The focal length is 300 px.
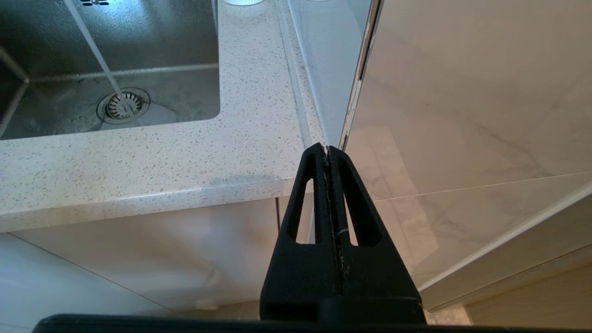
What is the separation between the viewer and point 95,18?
23.99 inches

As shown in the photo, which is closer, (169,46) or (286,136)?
(286,136)

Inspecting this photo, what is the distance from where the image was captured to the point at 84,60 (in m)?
0.67

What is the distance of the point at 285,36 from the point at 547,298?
2.524ft

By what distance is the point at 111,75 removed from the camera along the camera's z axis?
2.277 ft

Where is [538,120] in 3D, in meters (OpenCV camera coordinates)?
(0.204, -0.041, 0.254)

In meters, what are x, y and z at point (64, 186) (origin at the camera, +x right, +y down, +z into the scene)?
(-0.249, 0.019, 0.317)

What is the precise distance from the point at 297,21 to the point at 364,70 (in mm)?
261

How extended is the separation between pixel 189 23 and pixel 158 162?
44.0 cm

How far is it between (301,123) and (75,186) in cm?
25.6

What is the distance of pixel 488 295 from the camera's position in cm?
80.4

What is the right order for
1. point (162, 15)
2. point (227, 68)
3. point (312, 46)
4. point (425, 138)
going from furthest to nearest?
point (162, 15)
point (227, 68)
point (312, 46)
point (425, 138)

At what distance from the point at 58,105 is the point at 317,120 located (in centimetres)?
63.8

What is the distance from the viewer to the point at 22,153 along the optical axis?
338mm

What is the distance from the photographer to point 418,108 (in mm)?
227

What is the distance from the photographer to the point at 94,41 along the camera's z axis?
0.64 meters

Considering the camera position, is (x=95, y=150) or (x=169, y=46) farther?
(x=169, y=46)

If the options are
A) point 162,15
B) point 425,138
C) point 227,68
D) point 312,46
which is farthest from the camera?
point 162,15

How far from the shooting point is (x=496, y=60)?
0.20 m

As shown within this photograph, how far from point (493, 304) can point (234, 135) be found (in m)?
0.87

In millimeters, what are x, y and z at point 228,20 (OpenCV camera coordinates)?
(-116, -246, 496)

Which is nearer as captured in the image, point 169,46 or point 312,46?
point 312,46

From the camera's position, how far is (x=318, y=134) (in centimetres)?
32.4
